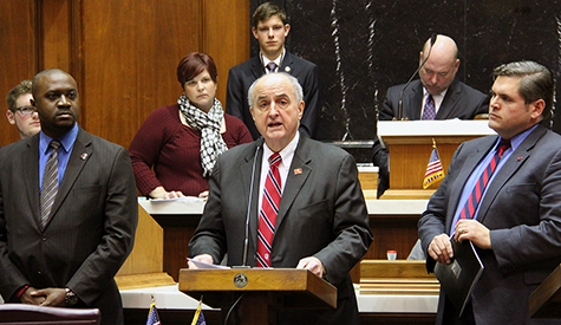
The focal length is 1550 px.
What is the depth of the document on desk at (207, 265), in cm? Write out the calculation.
Edge pixels: (186, 259), (230, 268)
Physical size: about 13.5 cm
Size in pixels = sqrt((230 - 186)^2 + (268 - 259)^2) = 45 px
Depth = focal length * physical size / size in pixels = 1550 * 13.5 / 45 = 465.0 cm
